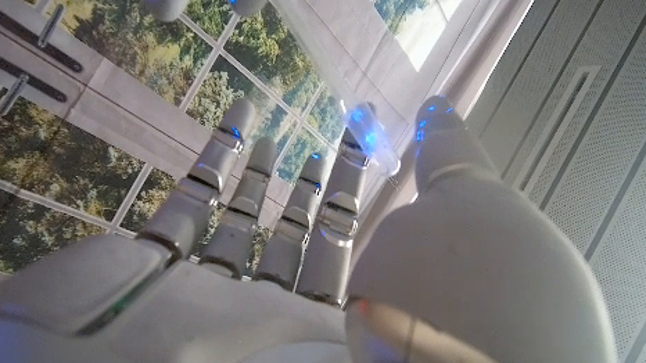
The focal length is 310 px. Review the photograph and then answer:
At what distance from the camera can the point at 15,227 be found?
17.08 inches

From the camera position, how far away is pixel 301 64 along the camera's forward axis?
611 mm

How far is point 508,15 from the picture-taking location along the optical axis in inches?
34.35

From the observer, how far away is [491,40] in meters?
0.86

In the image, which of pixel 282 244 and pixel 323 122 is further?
pixel 323 122

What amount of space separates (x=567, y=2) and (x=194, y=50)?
6.050 feet

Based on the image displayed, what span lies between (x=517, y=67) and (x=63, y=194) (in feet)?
6.08

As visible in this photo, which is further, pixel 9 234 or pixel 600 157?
pixel 600 157

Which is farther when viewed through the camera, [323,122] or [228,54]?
[323,122]

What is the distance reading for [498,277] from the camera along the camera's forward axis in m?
0.05

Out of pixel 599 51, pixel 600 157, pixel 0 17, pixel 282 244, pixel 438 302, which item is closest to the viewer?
pixel 438 302

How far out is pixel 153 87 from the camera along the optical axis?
1.611 ft

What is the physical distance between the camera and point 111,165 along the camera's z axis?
48.2 cm

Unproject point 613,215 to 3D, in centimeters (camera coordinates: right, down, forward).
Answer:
(97.7, 11.0, 106.6)

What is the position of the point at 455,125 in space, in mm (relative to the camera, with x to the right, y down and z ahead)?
(42, -16, 103)

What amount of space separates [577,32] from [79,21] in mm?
1858

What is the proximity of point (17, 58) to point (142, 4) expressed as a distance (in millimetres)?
170

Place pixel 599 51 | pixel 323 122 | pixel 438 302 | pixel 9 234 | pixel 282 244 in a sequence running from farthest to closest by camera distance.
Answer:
pixel 599 51
pixel 323 122
pixel 9 234
pixel 282 244
pixel 438 302

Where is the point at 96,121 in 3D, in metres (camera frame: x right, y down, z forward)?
(-0.337, -0.081, 0.460)

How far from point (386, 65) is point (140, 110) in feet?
1.64

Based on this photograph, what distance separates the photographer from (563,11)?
157.7 centimetres

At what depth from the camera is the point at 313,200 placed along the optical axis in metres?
0.15

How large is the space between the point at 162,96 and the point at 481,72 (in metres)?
0.77
